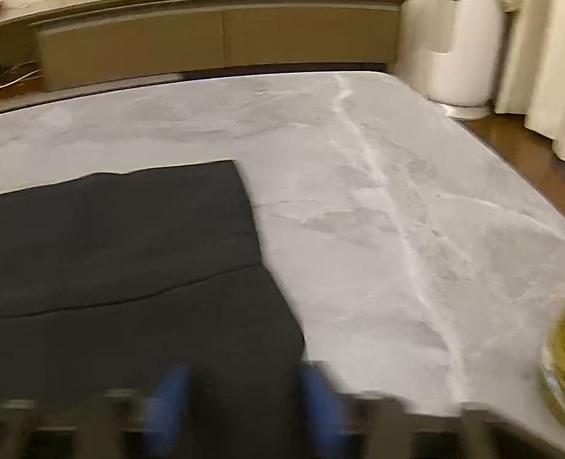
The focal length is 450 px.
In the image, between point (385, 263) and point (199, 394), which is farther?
point (385, 263)

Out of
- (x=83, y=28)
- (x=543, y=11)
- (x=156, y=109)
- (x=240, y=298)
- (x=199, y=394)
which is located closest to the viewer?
(x=199, y=394)

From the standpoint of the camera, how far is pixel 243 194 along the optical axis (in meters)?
0.26

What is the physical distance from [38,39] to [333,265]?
1.34 metres

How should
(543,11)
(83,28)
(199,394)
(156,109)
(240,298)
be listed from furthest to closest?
1. (543,11)
2. (83,28)
3. (156,109)
4. (240,298)
5. (199,394)

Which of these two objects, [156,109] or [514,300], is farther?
[156,109]

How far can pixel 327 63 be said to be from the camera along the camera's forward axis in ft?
4.97

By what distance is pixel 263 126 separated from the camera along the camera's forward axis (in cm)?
34.0

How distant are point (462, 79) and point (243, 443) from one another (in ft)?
5.58

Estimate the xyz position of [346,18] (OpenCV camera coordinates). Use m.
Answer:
(0.218, -0.692, 1.390)

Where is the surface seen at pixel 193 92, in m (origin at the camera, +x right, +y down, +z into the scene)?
(-0.079, -0.126, 0.400)

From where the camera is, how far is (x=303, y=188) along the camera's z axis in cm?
26.9

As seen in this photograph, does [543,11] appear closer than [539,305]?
No

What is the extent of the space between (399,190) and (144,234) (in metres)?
0.15

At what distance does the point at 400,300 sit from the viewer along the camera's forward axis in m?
0.20

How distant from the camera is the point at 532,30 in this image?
57.15 inches

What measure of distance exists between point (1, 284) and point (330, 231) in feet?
0.55

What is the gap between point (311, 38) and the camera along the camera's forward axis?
1404 millimetres

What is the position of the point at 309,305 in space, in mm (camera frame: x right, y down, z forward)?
(12, 32, 194)

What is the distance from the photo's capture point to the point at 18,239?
219mm

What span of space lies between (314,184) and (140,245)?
0.363 feet

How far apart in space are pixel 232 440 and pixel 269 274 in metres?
0.09

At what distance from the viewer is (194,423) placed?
128 mm
